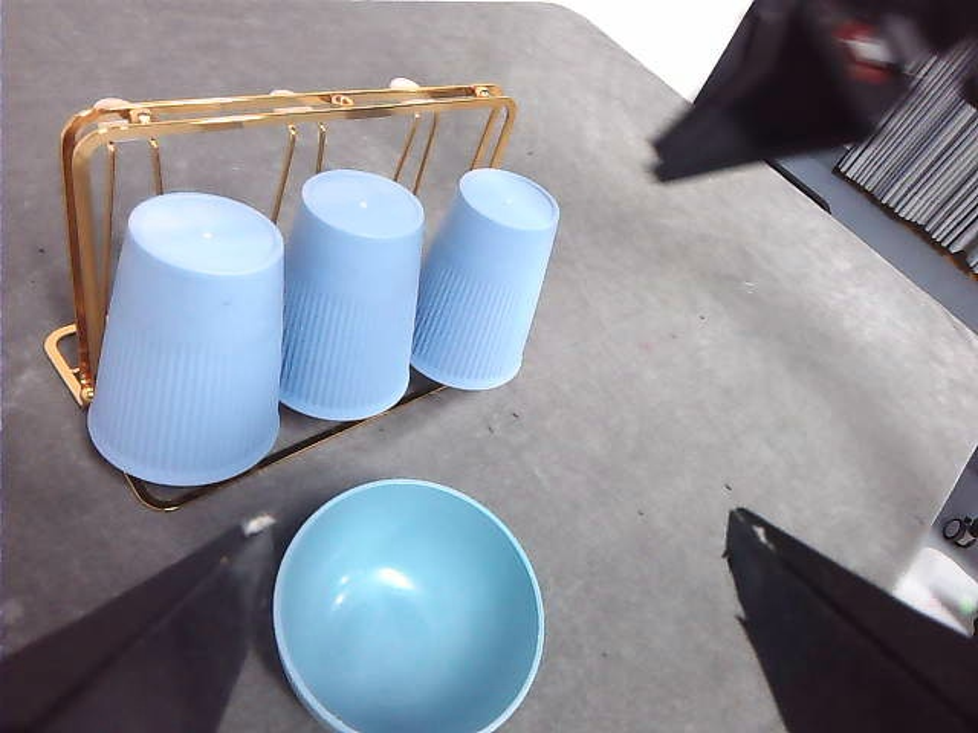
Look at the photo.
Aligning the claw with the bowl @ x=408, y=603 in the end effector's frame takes 4.7 centimetres left and 16.3 centimetres down.
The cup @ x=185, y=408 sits 21.9 centimetres from the gripper's fingertips.
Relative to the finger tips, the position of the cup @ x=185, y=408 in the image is higher.
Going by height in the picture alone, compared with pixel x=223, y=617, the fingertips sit higher.
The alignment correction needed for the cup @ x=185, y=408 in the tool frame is 13.4 centimetres left and 4.9 centimetres down.
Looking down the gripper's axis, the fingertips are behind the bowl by 18.1 centimetres.
